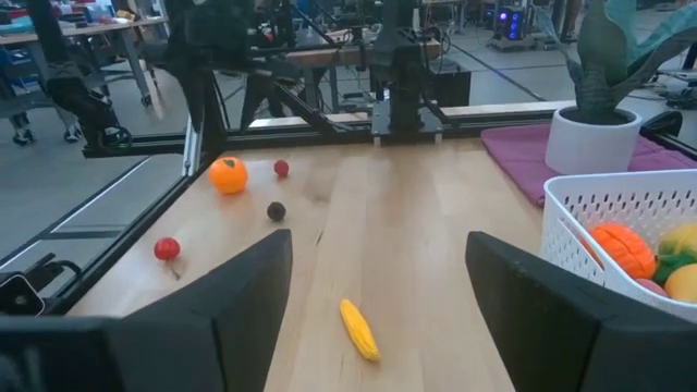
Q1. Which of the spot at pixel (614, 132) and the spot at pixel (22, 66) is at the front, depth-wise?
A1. The spot at pixel (614, 132) is closer to the camera.

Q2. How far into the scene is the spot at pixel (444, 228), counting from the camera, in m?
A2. 0.409 m.

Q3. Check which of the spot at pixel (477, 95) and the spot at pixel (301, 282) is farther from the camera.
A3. The spot at pixel (477, 95) is farther.

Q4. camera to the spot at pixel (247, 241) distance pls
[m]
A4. The depth is 0.420 m.

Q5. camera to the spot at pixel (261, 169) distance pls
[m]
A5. About 0.605 m.

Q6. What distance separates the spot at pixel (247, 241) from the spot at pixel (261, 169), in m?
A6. Estimated: 0.211 m.

